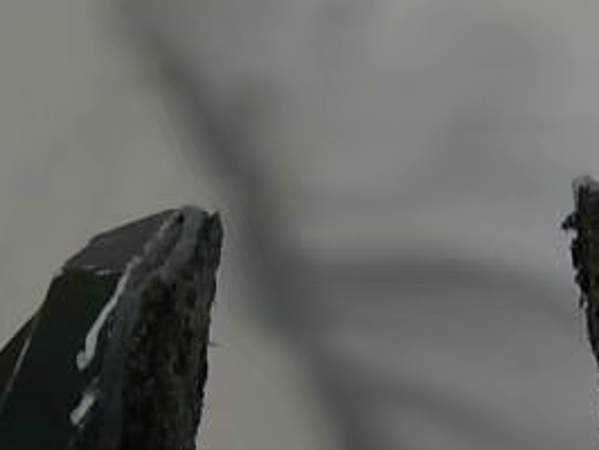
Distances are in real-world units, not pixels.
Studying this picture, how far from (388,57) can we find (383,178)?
49 mm

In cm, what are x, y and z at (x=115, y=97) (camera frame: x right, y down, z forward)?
(-9.7, -6.7, 48.3)

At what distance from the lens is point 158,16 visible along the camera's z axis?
483 millimetres

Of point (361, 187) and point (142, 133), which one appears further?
point (142, 133)

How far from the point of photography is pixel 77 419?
2.67 inches

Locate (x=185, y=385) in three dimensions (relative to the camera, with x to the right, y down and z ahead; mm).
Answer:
(-11, 16, 94)

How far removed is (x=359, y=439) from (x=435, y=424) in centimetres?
8.3

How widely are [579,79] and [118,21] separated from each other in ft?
0.955

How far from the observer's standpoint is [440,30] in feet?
1.121

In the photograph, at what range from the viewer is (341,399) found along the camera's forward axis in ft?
1.298

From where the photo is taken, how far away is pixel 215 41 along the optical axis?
0.434 meters

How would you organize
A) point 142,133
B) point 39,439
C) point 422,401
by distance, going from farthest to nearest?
1. point 142,133
2. point 422,401
3. point 39,439

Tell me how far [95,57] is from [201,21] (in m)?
0.083

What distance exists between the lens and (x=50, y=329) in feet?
0.249

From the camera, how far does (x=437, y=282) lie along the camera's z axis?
313 millimetres

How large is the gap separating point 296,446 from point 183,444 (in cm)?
29.6

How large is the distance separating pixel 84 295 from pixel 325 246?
0.869ft

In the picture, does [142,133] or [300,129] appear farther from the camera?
[142,133]

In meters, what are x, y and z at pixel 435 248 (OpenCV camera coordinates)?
(0.047, 0.008, 0.316)

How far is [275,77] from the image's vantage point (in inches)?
15.07

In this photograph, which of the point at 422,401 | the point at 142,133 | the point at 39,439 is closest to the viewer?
the point at 39,439

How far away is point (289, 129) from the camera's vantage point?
0.365 meters

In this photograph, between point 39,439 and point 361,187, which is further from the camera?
point 361,187
